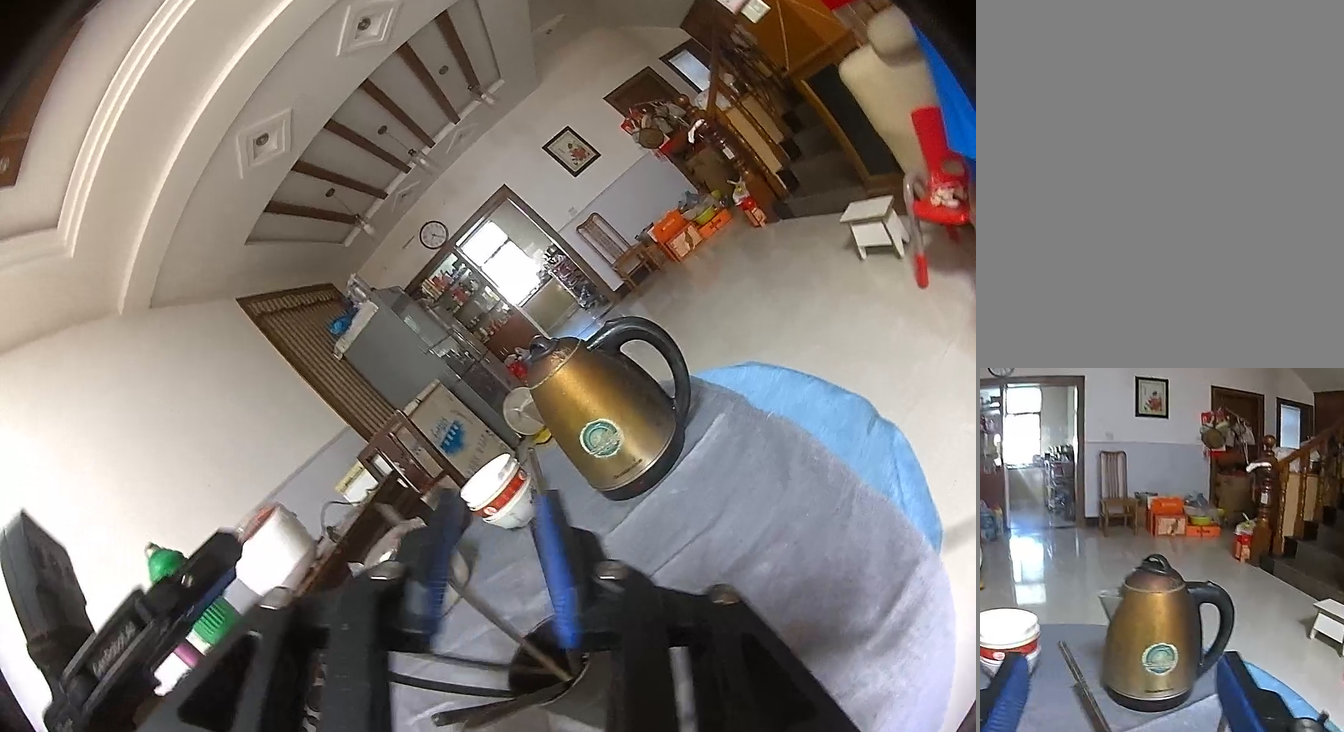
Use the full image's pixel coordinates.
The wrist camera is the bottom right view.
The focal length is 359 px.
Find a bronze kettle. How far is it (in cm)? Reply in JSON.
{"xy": [1158, 637], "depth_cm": 50.8}
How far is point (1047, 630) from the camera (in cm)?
78.9
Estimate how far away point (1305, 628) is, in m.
2.014
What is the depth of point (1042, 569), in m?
3.146
